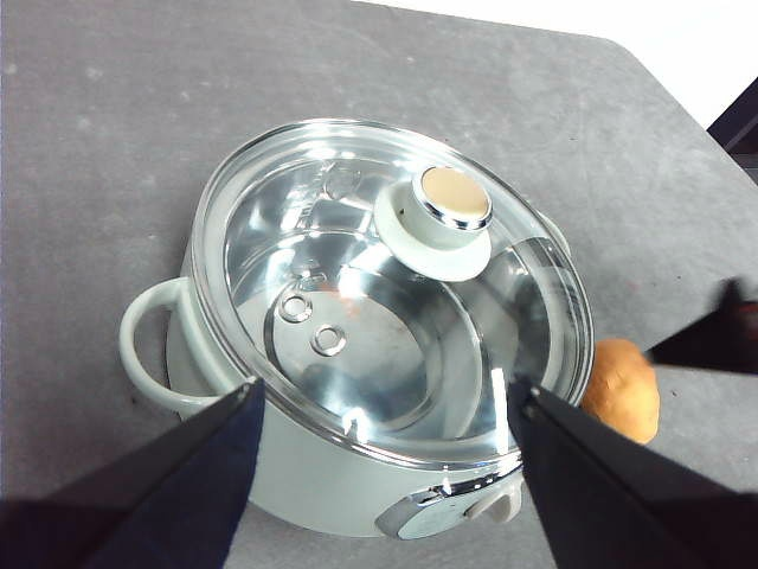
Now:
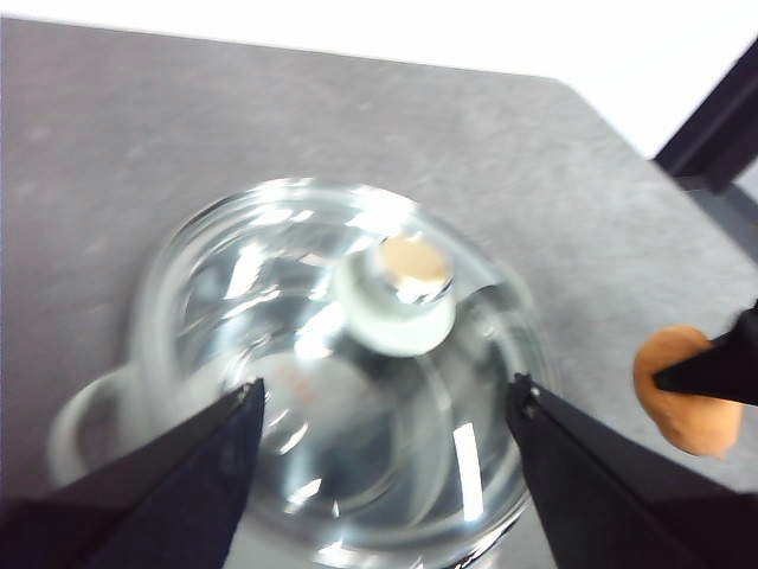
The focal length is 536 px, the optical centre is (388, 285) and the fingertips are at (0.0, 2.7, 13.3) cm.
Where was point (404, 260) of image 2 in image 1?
[445, 194]
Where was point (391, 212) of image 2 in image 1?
[433, 153]
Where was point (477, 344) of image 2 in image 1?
[514, 286]
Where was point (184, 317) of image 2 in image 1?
[233, 243]
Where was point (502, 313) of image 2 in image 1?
[540, 260]
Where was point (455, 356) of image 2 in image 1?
[491, 297]
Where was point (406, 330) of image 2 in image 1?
[446, 258]
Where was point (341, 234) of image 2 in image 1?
[383, 175]
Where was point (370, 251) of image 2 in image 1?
[412, 182]
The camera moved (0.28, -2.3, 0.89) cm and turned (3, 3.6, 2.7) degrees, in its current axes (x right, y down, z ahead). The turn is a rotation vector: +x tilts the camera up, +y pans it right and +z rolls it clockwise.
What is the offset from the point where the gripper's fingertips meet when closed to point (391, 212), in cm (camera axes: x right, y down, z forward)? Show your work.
Match in image 1: (433, 153)
Lens distortion: small
With the camera's turn undone = (433, 153) rotated by (-3, -3.6, -2.7) degrees = (393, 182)
Shift in y = 182 - 212 = -30 px
Pixels from centre = 182 - 285 = -103 px
Depth = (focal length × move down - pixels from centre × move ahead) / shift = (536 × (-2.3) - (-103) × 0.89) / (-30) = (-1232.8 - (-91.67)) / (-30) = -1141.13 / (-30) = 38.0 cm
Right of the camera = (x - centre x) × depth / focal length = (391 - 388) × 38.0 / 536 = 0.2 cm
Down from the camera = (y - centre y) × depth / focal length = (212 - 285) × 38.0 / 536 = -5.2 cm
From the fingertips = (right, down, depth) - fingertips = (0.2, -5.2, 38.0) - (0.0, 2.7, 13.3) = (0.2, -7.9, 24.7) cm
If I closed now, would that point be between the fingertips? no
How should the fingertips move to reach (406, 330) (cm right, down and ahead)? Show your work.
Match in image 1: (446, 258)
Lens distortion: small
With the camera's turn undone = (446, 258) rotated by (-3, -3.6, -2.7) degrees = (411, 284)
Shift in y = 284 - 330 = -46 px
Pixels from centre = 284 - 285 = -1 px
Depth = (focal length × move down - pixels from centre × move ahead) / shift = (536 × (-2.3) - (-1) × 0.89) / (-46) = (-1232.8 - (-0.89)) / (-46) = -1231.91 / (-46) = 26.8 cm
Right of the camera = (x - centre x) × depth / focal length = (406 - 388) × 26.8 / 536 = 0.9 cm
Down from the camera = (y - centre y) × depth / focal length = (330 - 285) × 26.8 / 536 = 2.2 cm
From the fingertips = (right, down, depth) - fingertips = (0.9, 2.2, 26.8) - (0.0, 2.7, 13.3) = (0.9, -0.5, 13.5) cm
If I closed now, would that point be between the fingertips? no
